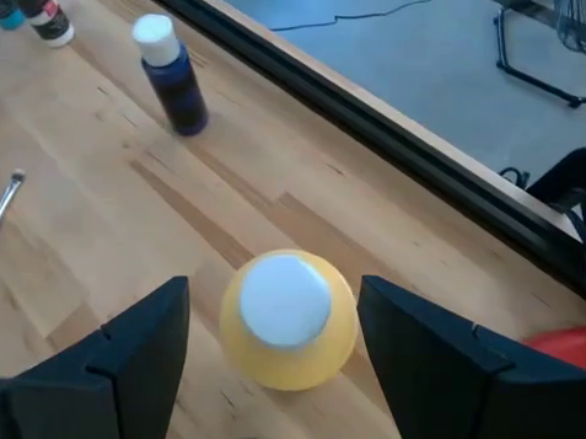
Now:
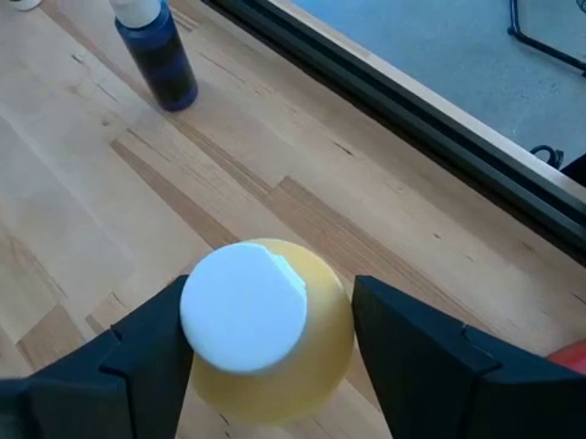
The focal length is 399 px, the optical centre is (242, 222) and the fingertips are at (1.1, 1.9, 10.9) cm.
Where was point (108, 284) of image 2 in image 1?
[128, 284]
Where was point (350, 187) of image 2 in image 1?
[341, 202]
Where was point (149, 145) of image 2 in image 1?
[165, 165]
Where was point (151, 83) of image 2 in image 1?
[169, 112]
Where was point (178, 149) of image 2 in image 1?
[190, 168]
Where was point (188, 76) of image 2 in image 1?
[201, 107]
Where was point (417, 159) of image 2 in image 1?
[401, 179]
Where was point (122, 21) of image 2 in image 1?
[148, 61]
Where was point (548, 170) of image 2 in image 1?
[512, 189]
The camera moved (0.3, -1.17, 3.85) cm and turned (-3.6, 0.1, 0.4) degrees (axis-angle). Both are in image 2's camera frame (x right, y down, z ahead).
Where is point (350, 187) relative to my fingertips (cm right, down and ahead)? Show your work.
Same point in image 1: (341, 202)
Lens distortion: small
Without the rotation = (341, 202) rotated by (3.6, -0.1, -0.4) degrees = (341, 176)
Disparity in y = 176 − 187 = -11 px
Pixels from centre = 176 − 222 = -46 px
Depth = (focal length × move down − pixels from centre × move ahead) / disparity = (399 × (-1.17) − (-46) × 3.85) / (-11) = (-466.83 − (-177.1)) / (-11) = -289.73 / (-11) = 26.3 cm
Right of the camera = (x − centre x) × depth / focal length = (350 − 242) × 26.3 / 399 = 7.1 cm
Down from the camera = (y − centre y) × depth / focal length = (187 − 222) × 26.3 / 399 = -2.3 cm
From the fingertips = (right, down, depth) − fingertips = (7.1, -2.3, 26.3) − (1.1, 1.9, 10.9) = (6.0, -4.2, 15.4) cm
Between the fingers? no
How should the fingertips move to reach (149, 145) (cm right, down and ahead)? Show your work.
Same point in image 1: (165, 165)
Lens distortion: small
Without the rotation = (165, 165) rotated by (3.6, -0.1, -0.4) degrees = (163, 140)
Disparity in x = 163 − 149 = 14 px
Pixels from centre = 163 − 242 = -79 px
Depth = (focal length × move right − pixels from centre × move ahead) / disparity = (399 × 0.3 − (-79) × 3.85) / 14 = (119.7 − (-304.15)) / 14 = 423.85 / 14 = 30.3 cm
Right of the camera = (x − centre x) × depth / focal length = (149 − 242) × 30.3 / 399 = -7.1 cm
Down from the camera = (y − centre y) × depth / focal length = (145 − 222) × 30.3 / 399 = -5.8 cm
From the fingertips = (right, down, depth) − fingertips = (-7.1, -5.8, 30.3) − (1.1, 1.9, 10.9) = (-8.2, -7.7, 19.4) cm
Between the fingers? no
